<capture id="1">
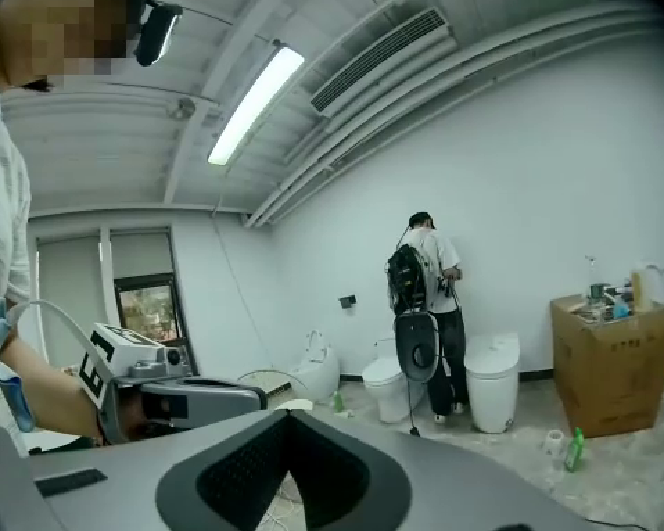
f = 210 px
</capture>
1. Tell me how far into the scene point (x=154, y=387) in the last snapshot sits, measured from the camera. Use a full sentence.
Along the camera's viewing axis, point (x=154, y=387) in the last snapshot is 0.11 m out.
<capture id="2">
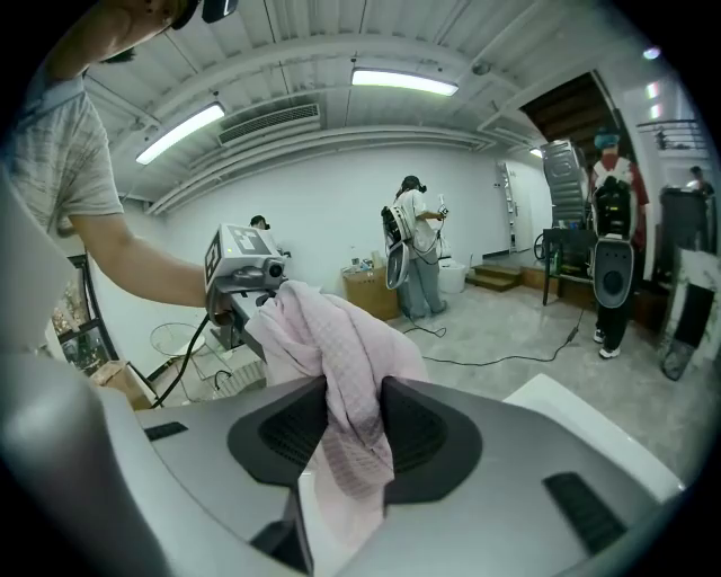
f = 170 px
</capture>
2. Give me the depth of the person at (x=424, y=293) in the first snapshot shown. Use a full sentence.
From the look of it, the person at (x=424, y=293) in the first snapshot shown is 1.28 m from the camera.
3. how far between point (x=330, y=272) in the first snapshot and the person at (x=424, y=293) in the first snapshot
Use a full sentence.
The actual distance between point (x=330, y=272) in the first snapshot and the person at (x=424, y=293) in the first snapshot is close to 1.45 m.
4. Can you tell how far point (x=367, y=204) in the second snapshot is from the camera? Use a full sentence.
Measured from the camera, point (x=367, y=204) in the second snapshot is 2.43 m away.
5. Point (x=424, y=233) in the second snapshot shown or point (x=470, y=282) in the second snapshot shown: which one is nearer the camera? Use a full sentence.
Of point (x=424, y=233) in the second snapshot shown and point (x=470, y=282) in the second snapshot shown, nearest the camera position is point (x=424, y=233) in the second snapshot shown.
